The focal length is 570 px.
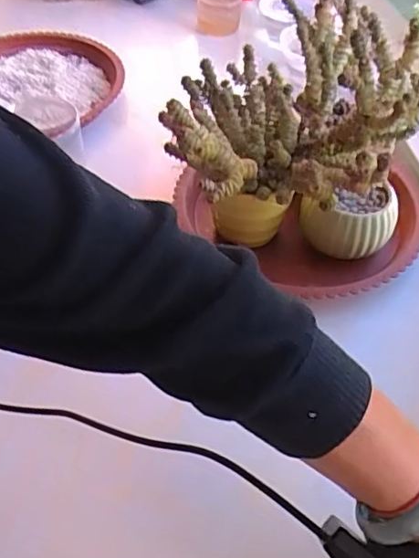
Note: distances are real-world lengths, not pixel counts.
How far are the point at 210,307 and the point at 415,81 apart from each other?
13.67 inches

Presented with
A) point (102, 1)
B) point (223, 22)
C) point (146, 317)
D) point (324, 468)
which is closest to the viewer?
point (146, 317)

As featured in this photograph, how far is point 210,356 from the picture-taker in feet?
0.849

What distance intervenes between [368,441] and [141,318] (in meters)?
0.124

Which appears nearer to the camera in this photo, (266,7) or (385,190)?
(385,190)

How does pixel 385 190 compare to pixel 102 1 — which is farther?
pixel 102 1

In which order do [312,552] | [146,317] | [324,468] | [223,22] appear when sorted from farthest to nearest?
[223,22], [312,552], [324,468], [146,317]

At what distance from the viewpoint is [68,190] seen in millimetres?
239

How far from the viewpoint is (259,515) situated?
1.224ft

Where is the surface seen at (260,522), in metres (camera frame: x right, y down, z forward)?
(0.034, 0.161, 0.372)

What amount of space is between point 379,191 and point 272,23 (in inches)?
15.15

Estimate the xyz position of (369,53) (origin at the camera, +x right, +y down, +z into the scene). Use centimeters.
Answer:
(12.0, -17.0, 43.5)

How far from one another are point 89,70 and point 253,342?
63.4cm

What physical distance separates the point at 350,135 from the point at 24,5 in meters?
0.746

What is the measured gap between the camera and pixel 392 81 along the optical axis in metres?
0.454

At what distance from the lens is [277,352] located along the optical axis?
260 millimetres

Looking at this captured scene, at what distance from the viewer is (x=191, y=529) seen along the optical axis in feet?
1.244

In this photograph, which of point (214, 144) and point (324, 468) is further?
point (214, 144)

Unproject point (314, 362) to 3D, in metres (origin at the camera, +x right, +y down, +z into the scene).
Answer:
(0.049, 0.039, 0.268)

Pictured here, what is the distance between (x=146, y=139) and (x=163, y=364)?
51.0 cm

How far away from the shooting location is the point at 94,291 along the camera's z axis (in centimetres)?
24.8

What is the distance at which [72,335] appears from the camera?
0.849ft

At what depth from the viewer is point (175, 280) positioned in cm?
25.8
